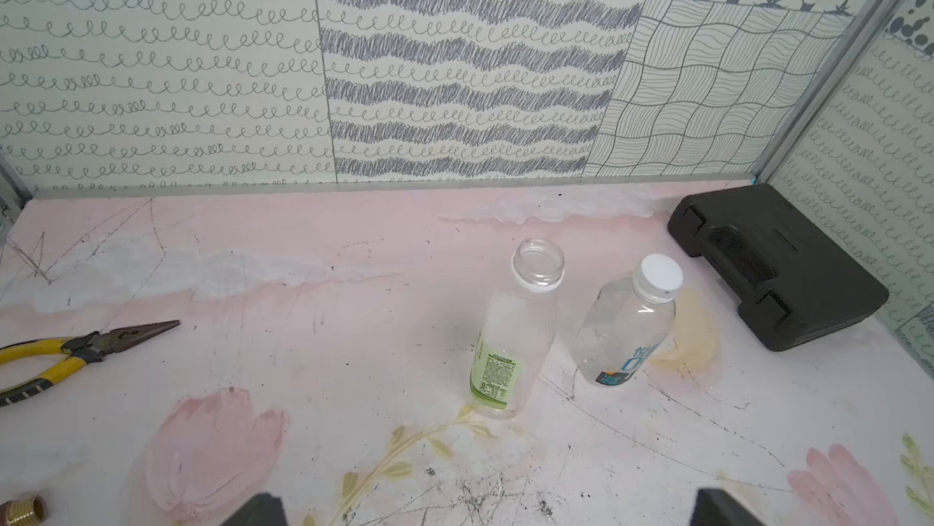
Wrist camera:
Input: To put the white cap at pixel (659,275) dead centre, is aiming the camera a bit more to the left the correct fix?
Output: No.
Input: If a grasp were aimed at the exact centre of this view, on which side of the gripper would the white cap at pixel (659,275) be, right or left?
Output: Right.
